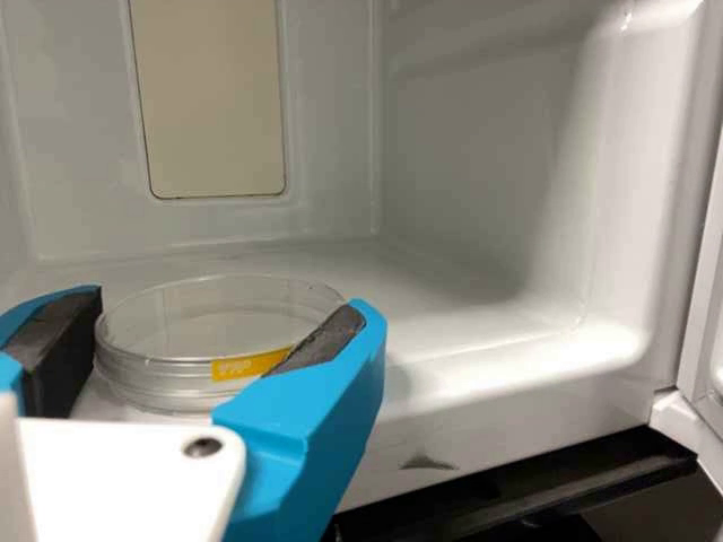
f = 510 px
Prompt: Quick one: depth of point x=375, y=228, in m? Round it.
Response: It's roughly 0.37 metres from the lens.

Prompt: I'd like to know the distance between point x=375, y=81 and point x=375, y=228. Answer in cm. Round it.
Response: Estimated: 10 centimetres.

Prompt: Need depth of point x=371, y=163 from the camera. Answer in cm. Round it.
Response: 36 centimetres or so.

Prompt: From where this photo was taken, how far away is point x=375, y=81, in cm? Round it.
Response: The camera is 34 centimetres from point x=375, y=81.

